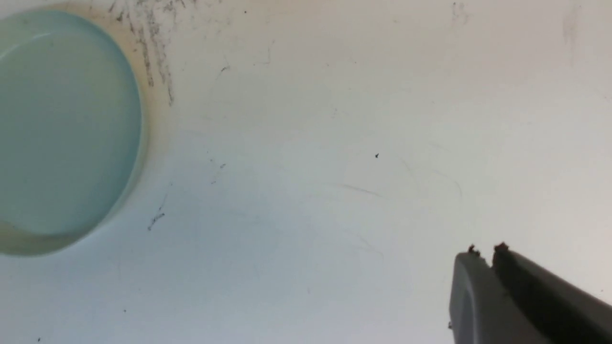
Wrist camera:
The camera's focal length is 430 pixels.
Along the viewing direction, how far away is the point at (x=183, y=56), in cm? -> I'd estimate 32.1 cm.
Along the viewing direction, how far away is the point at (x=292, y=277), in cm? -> The point at (x=292, y=277) sits about 28.7 cm away.
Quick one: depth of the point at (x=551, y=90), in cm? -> 26.2 cm, roughly.
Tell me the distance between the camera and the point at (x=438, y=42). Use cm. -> It's about 28.0 cm away.
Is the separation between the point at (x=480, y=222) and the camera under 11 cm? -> No
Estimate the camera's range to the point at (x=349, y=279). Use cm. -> Close to 27.8 cm.
